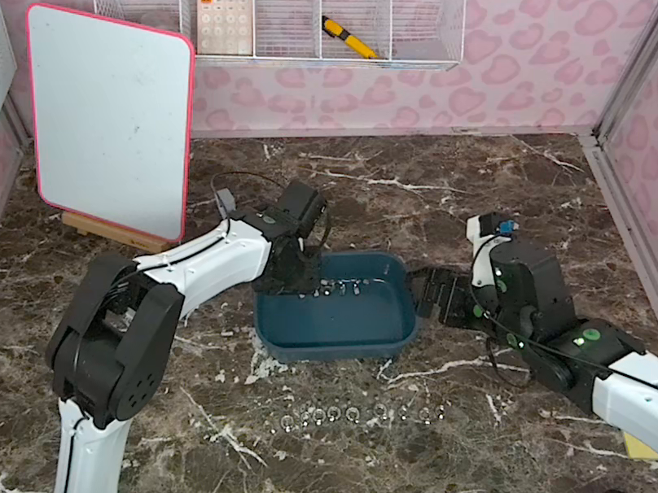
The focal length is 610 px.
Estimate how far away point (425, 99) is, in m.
1.219
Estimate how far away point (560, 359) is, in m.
0.587
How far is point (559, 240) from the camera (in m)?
1.066
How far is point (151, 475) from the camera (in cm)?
82.6
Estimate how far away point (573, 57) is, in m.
1.139
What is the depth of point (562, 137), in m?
1.227
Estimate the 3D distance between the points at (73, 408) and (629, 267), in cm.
91.4
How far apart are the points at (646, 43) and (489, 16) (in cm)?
28.8
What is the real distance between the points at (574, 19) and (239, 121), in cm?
65.3
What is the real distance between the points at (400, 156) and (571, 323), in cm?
60.5
